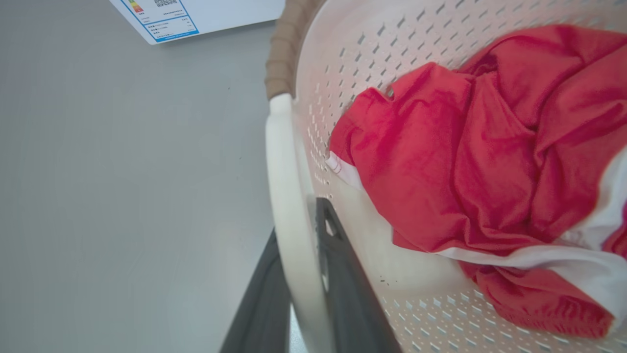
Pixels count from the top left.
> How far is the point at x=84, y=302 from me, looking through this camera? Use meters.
~0.214 m.
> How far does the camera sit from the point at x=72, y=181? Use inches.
~8.7 in.
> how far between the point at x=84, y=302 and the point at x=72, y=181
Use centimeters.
~11.5 cm.
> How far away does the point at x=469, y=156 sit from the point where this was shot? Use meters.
~0.173 m.
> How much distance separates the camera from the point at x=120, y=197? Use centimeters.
~22.4 cm.
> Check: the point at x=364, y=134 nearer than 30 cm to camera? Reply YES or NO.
YES.
